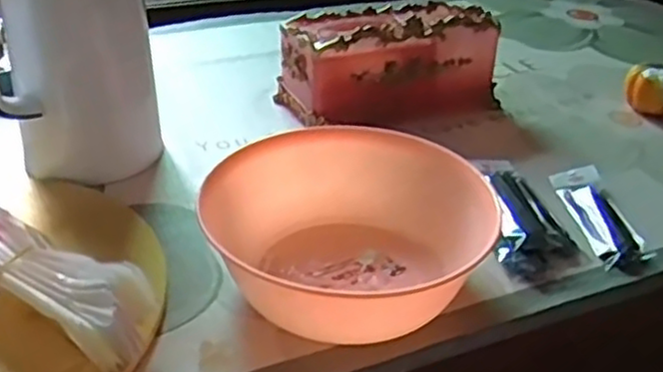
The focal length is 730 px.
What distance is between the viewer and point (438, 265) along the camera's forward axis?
64.8 centimetres

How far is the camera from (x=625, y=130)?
929 millimetres

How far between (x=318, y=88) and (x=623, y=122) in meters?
0.407

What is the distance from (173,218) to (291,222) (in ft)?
0.404

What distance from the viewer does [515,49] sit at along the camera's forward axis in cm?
114.6

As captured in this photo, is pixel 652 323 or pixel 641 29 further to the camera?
pixel 641 29

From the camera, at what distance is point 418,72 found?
2.870ft

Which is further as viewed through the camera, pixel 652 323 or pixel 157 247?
pixel 652 323

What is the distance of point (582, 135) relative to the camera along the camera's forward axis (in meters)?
0.936

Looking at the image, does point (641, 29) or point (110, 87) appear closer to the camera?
point (110, 87)

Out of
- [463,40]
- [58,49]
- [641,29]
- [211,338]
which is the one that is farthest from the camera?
[641,29]

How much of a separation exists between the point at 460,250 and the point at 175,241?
26.1cm

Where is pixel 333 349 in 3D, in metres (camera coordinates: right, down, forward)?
(0.002, 0.124, 0.565)

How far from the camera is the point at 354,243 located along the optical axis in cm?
67.7

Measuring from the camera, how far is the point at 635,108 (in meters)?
0.950

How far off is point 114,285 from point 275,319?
0.132 m

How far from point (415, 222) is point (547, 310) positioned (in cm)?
13.6

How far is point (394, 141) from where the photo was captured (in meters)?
0.672

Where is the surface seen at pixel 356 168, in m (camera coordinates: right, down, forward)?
(0.024, -0.017, 0.687)

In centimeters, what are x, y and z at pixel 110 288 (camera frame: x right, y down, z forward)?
(-15.5, 7.2, 51.8)

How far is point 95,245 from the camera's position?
2.205ft

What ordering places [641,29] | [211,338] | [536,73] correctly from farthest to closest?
[641,29] → [536,73] → [211,338]

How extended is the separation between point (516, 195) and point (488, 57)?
0.787ft
